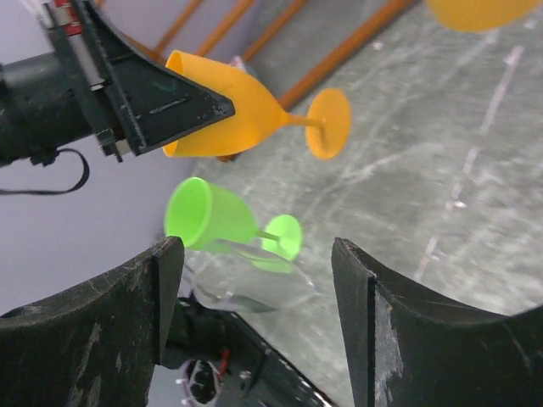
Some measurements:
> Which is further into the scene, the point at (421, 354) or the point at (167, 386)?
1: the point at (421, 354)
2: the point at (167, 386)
2
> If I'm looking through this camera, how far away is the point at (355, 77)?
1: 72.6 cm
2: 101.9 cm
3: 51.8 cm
3
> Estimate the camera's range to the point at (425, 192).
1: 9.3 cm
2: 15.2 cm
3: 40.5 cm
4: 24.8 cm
3
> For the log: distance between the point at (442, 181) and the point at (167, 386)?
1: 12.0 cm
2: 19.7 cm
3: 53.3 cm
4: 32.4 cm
3
